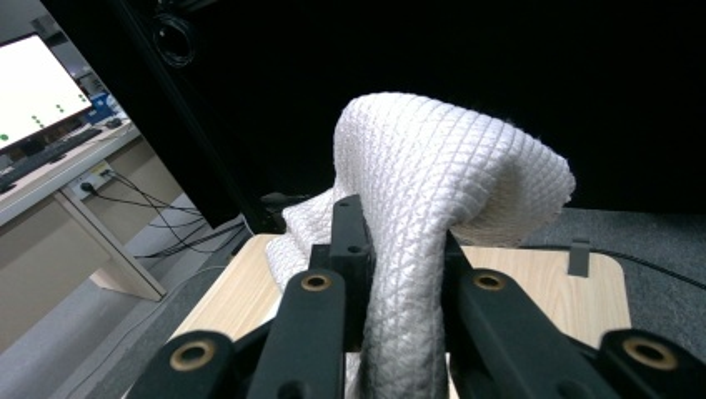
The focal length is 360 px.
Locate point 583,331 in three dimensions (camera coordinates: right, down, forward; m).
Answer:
(0.241, 0.138, 0.375)

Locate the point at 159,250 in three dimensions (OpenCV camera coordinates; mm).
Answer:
(-1123, 292, 2085)

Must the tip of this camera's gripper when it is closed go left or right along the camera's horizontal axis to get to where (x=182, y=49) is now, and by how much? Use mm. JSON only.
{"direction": "left", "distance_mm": 615}

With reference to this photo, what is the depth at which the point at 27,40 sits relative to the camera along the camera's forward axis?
1512 millimetres

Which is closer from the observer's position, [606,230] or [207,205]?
[606,230]

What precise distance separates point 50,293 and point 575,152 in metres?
1.888

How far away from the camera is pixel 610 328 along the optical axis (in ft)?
1.213

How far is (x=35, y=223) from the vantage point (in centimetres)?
131.9

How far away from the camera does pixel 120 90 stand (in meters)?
1.288

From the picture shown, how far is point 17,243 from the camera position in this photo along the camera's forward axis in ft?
4.191

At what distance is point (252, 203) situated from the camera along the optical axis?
1675 mm

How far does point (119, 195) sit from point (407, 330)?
5.924 feet

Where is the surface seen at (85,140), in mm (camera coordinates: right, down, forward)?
(-1179, -263, 1582)

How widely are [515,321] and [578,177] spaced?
3.898 feet

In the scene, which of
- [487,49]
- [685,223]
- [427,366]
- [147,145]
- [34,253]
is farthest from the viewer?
[147,145]

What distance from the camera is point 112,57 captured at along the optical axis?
1244 mm

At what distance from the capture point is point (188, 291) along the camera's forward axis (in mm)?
1716

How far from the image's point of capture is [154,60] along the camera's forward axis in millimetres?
1297

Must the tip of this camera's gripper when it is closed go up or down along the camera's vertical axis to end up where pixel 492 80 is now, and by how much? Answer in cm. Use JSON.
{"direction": "up", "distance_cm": 33.5}

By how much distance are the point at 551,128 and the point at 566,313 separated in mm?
757

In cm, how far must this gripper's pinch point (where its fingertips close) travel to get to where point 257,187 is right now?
165.8

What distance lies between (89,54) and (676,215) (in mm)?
2015

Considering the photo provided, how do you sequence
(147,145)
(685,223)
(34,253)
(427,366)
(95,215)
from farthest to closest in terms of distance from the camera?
(147,145) > (95,215) > (34,253) > (685,223) > (427,366)

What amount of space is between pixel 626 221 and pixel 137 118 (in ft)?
5.852

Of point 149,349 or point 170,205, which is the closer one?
point 149,349

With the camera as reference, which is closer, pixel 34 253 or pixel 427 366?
pixel 427 366

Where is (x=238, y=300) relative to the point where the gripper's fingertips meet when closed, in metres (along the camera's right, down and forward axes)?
(-0.196, 0.157, 0.479)
